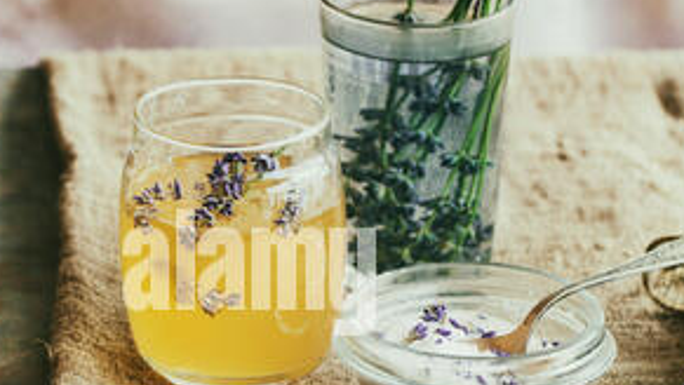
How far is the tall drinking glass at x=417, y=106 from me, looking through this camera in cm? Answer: 68.8 centimetres
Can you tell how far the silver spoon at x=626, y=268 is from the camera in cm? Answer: 65.2 centimetres
